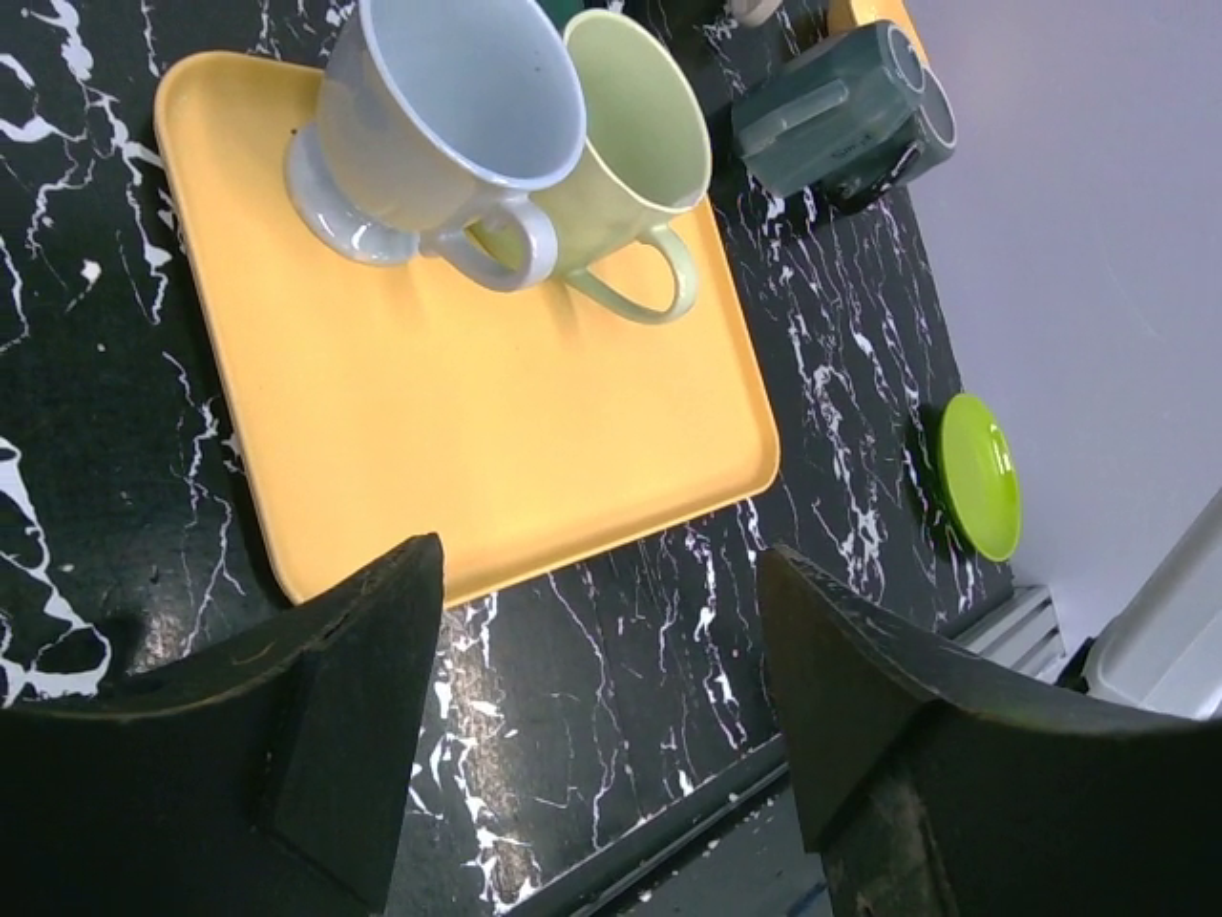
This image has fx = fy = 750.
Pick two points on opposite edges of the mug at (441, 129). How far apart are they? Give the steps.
Real size ≈ 8.9 cm
Opposite edges: (317, 103), (577, 158)
Size in pixels = √((577 − 317)² + (158 − 103)²) = 266 px
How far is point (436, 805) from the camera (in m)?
0.280
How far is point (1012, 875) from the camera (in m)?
0.063
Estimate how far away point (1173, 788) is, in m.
0.047
